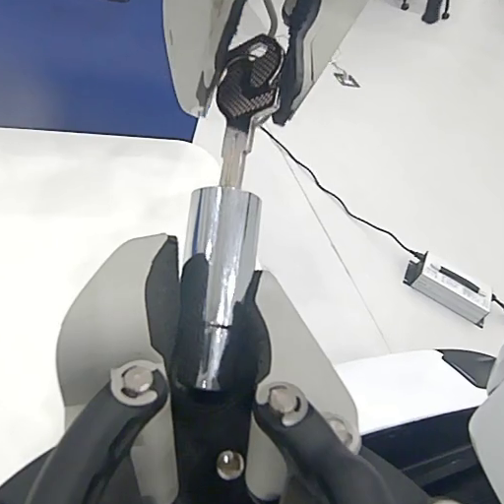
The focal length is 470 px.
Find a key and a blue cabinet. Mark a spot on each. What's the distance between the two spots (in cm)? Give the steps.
Key: at (249, 83), depth: about 11.7 cm
Blue cabinet: at (3, 0), depth: about 53.8 cm
Difference in the image plane: about 37.9 cm
Depth difference = 53.8 - 11.7 = 42.1 cm
Distance = sqrt(difference in the image plane^2 + depth difference^2) = sqrt(37.9^2 + 42.1^2) = 56.6 cm
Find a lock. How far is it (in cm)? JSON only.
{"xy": [224, 246], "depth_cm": 11.1}
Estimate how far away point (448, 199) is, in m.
2.008
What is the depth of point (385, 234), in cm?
170.6
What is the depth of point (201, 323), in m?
0.106
